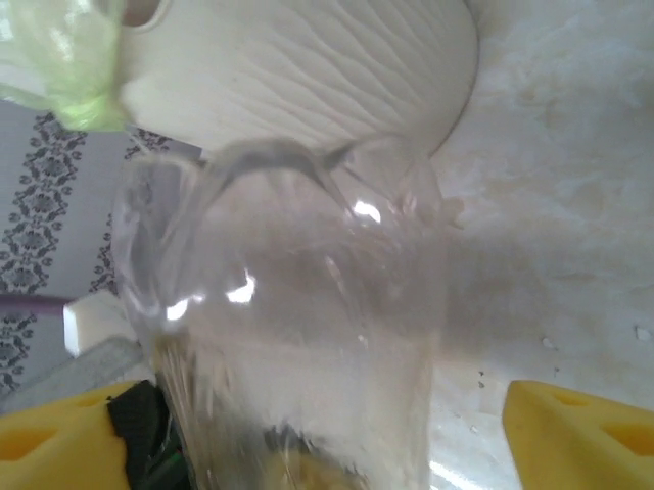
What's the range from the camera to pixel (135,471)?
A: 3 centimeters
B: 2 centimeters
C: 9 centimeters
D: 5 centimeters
C
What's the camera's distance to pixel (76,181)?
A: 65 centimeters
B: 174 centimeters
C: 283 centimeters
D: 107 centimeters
A
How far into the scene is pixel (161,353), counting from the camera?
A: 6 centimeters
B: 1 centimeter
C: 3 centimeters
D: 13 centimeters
D
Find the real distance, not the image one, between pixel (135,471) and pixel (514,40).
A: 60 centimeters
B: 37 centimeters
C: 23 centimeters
B
